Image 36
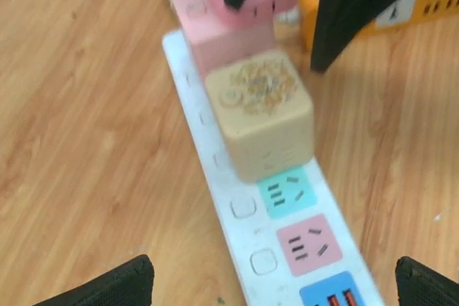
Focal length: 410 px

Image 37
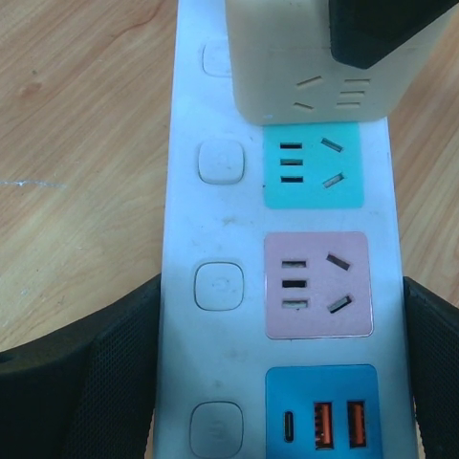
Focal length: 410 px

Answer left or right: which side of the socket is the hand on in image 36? left
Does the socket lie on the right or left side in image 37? right
